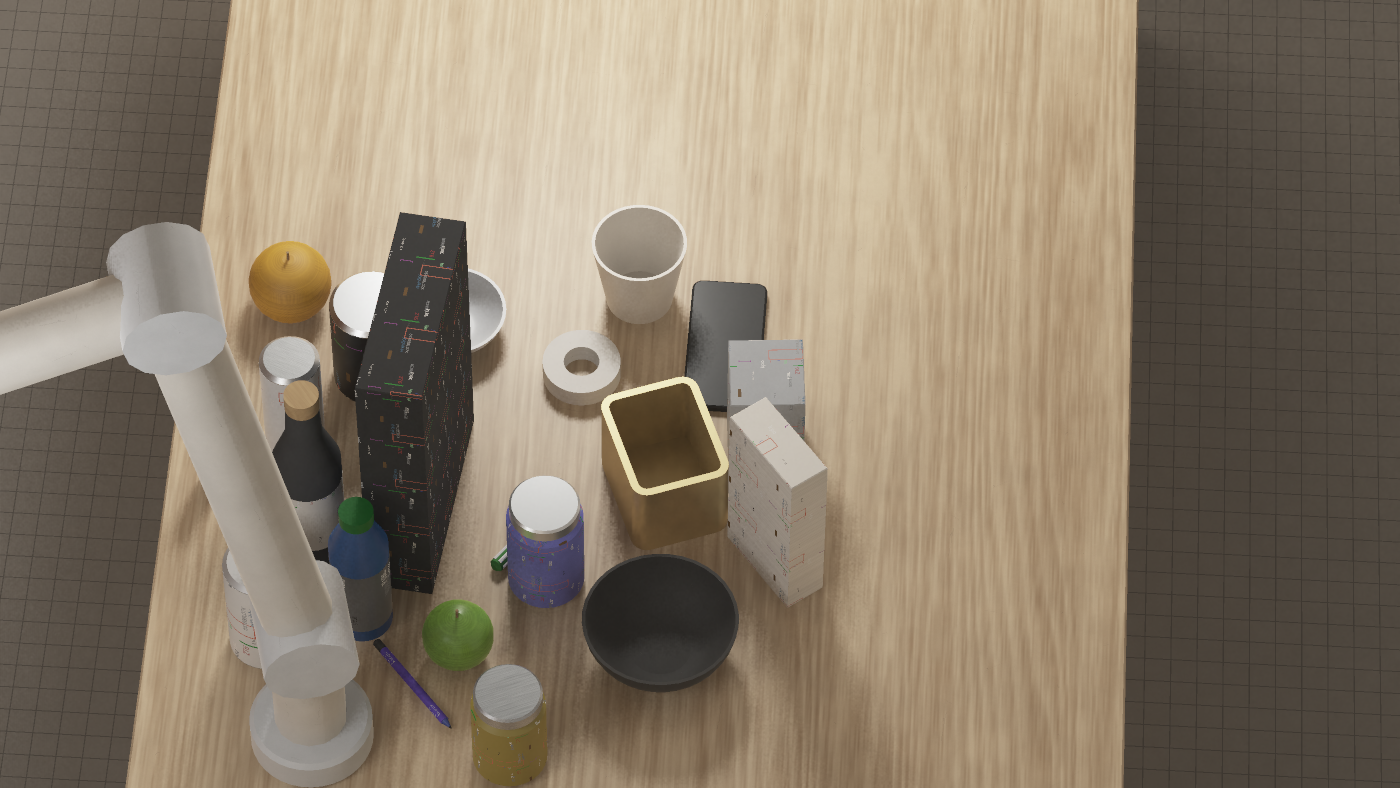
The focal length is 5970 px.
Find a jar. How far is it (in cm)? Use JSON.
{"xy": [545, 541], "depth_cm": 511.5}
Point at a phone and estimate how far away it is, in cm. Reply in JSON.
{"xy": [719, 326], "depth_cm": 536.7}
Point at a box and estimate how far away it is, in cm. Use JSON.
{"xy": [417, 395], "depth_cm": 496.8}
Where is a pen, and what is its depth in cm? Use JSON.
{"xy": [411, 682], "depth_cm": 514.3}
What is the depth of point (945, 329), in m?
5.38
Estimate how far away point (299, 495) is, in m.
5.12
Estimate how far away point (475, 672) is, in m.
5.16
